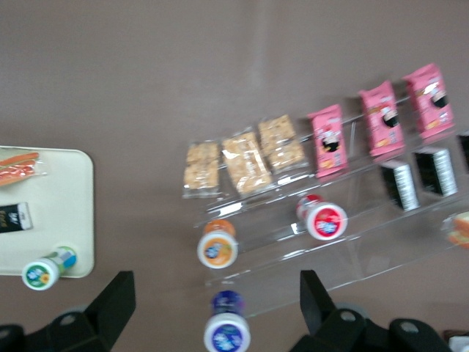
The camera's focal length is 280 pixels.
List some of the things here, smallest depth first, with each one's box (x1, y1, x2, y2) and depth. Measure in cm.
1. orange bottle: [197, 219, 238, 268]; 41.4 cm
2. pink snack package: [359, 81, 405, 156]; 49.9 cm
3. pink snack package: [403, 63, 454, 138]; 50.0 cm
4. pink snack package: [308, 105, 347, 177]; 50.2 cm
5. cracker package: [182, 141, 219, 198]; 52.1 cm
6. cracker package: [258, 115, 308, 173]; 52.9 cm
7. cracker package: [222, 130, 272, 196]; 53.0 cm
8. white tray: [0, 147, 95, 278]; 57.3 cm
9. clear plastic shelf: [196, 98, 469, 316]; 59.6 cm

